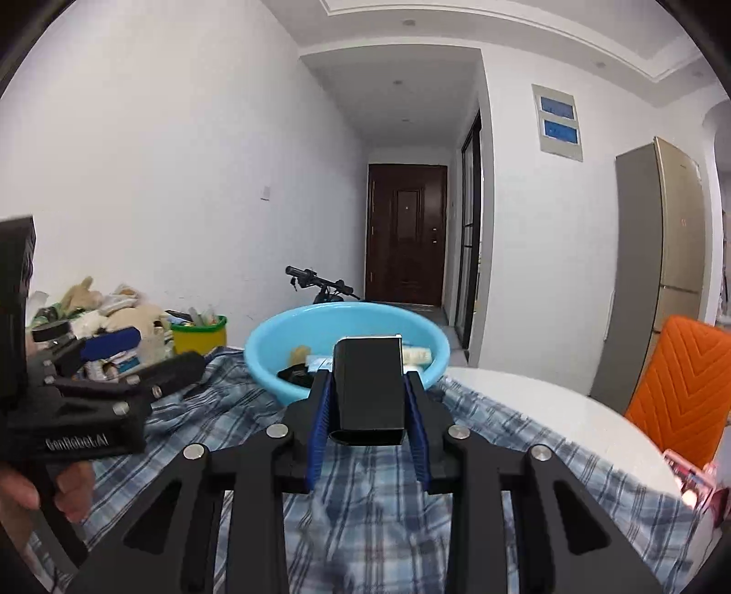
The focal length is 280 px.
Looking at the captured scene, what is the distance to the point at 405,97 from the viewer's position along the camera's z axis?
2164mm

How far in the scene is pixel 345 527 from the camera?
21.8cm

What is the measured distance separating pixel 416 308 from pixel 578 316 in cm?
286.9

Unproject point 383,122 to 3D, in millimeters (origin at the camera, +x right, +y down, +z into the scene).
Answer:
(235, -2232, 2883)

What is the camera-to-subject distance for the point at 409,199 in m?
3.994

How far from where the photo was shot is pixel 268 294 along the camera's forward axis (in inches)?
62.05

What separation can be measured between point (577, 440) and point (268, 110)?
5.981 ft

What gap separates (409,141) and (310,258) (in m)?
2.596

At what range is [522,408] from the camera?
0.434 metres

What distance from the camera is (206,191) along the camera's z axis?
0.941m

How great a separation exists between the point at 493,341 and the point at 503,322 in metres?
0.135

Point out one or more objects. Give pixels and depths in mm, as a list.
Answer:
- black rectangular box [370,384]: 105 mm

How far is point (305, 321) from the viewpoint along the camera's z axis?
0.520m

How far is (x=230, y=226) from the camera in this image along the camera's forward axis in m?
1.143

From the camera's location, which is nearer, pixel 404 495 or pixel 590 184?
pixel 404 495

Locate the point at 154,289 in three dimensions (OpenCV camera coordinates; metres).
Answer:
(-0.705, -0.056, 0.752)

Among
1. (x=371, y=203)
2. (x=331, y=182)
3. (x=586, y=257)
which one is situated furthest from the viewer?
(x=371, y=203)

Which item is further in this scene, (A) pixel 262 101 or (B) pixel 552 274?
(B) pixel 552 274
